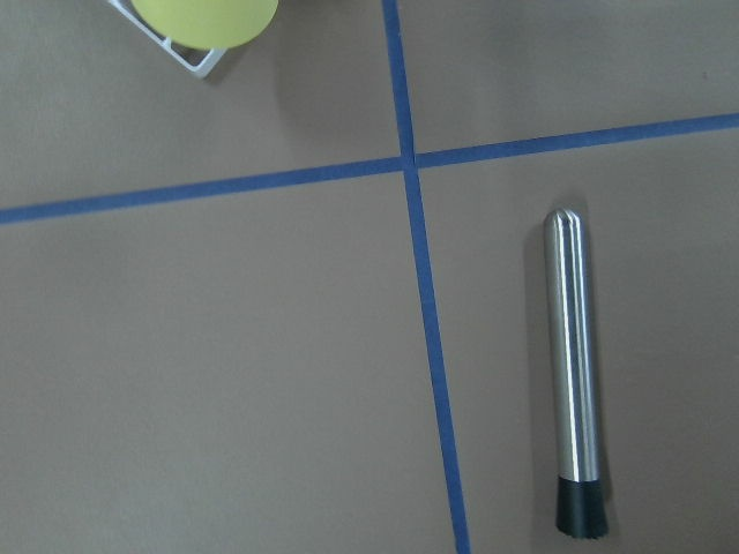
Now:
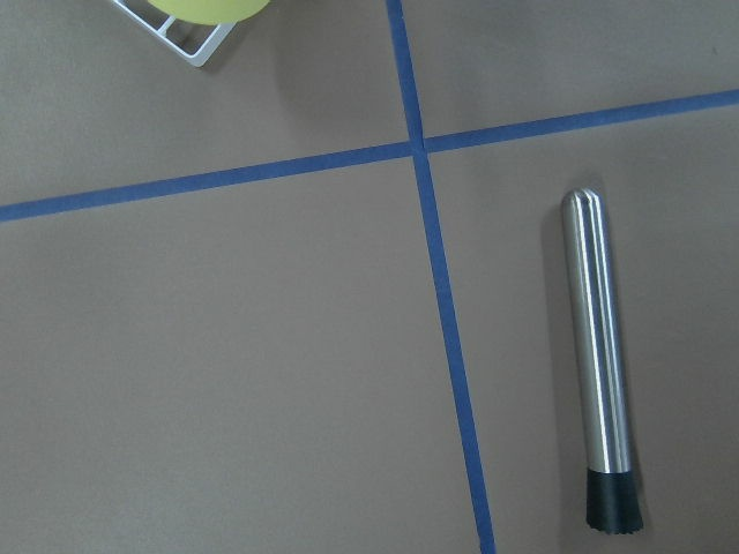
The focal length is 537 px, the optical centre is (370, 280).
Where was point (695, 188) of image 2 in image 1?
[677, 211]
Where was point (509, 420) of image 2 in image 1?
[486, 426]
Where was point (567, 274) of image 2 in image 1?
[548, 289]
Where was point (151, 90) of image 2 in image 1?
[156, 100]
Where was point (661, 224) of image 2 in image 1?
[641, 245]
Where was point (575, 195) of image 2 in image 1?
[557, 216]
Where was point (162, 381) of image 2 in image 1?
[159, 376]
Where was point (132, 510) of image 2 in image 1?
[129, 494]
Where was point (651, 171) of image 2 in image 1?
[635, 193]
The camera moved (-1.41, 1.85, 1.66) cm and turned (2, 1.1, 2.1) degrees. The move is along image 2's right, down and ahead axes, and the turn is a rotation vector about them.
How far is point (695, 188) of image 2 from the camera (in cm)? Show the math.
Match in image 1: (677, 211)
Lens distortion: small
Corrected for the turn = (677, 211) rotated by (-2, -1.1, -2.1) degrees = (660, 220)
Disparity in x = 660 - 695 = -35 px
Pixels from centre = 660 - 370 = 290 px
Depth = (focal length * move right - pixels from centre * move ahead) / disparity = (537 * (-1.41) - 290 * 1.66) / (-35) = (-757.17 - 481.4) / (-35) = -1238.57 / (-35) = 35.4 cm
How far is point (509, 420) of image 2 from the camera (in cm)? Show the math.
Match in image 1: (486, 426)
Lens distortion: small
Corrected for the turn = (486, 426) rotated by (-2, -1.1, -2.1) degrees = (482, 441)
Disparity in x = 482 - 509 = -27 px
Pixels from centre = 482 - 370 = 112 px
Depth = (focal length * move right - pixels from centre * move ahead) / disparity = (537 * (-1.41) - 112 * 1.66) / (-27) = (-757.17 - 185.92) / (-27) = -943.09 / (-27) = 34.9 cm
